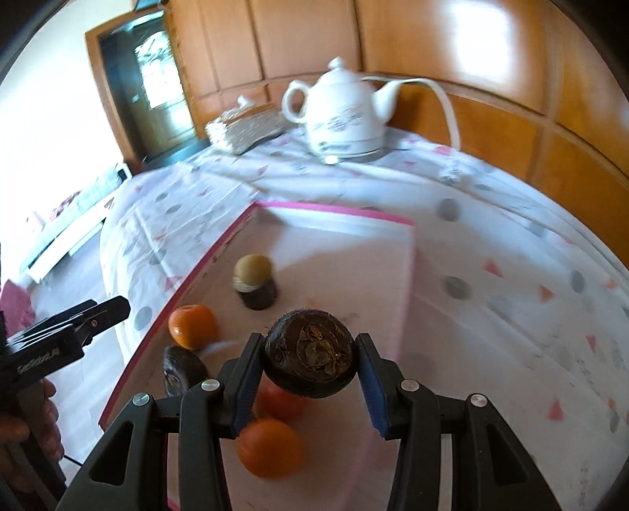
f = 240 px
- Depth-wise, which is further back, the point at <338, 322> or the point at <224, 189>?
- The point at <224, 189>.
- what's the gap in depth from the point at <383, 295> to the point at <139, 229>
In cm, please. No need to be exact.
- Around 16 centimetres.
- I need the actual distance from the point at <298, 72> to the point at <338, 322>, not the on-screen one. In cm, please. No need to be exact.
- Around 68 centimetres.
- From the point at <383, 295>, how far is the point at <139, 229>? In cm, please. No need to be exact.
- Around 42 centimetres.
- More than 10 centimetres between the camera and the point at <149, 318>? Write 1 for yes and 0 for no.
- 1
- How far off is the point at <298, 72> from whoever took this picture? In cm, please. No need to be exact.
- Around 48 centimetres.
